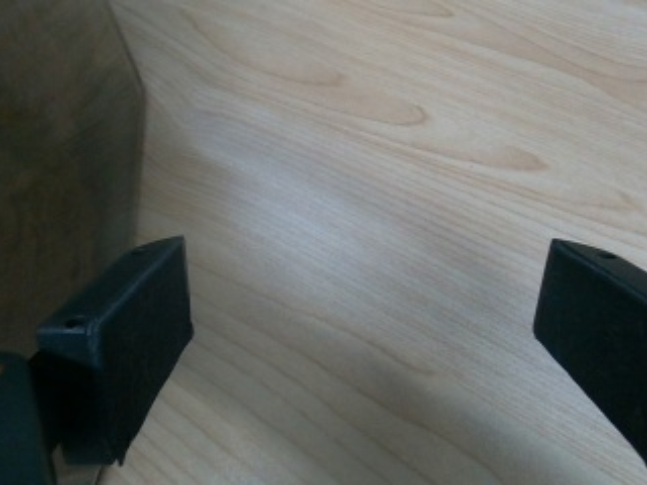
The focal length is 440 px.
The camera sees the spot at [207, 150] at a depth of 18.6 cm.
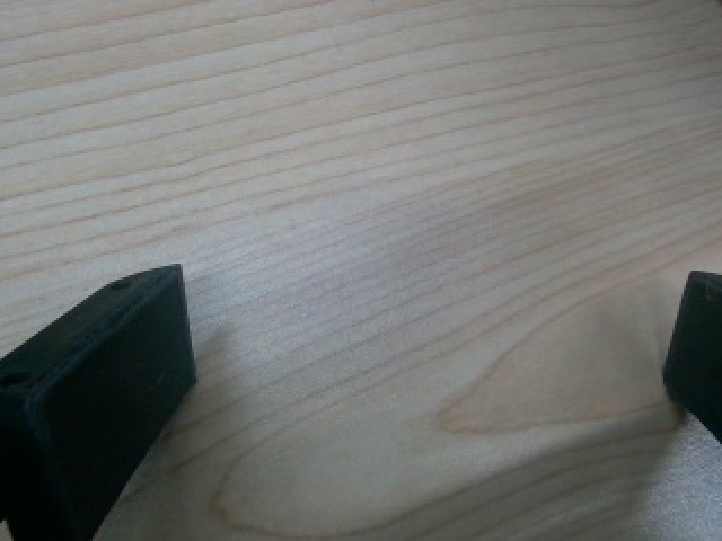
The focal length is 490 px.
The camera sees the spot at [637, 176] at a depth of 11.8 cm.
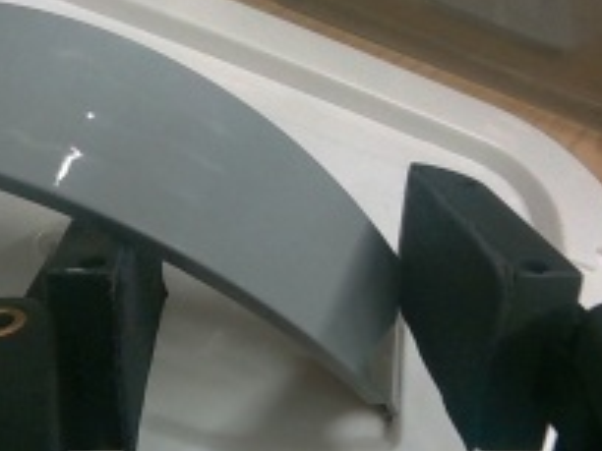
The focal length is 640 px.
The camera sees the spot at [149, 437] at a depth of 9.6 cm.
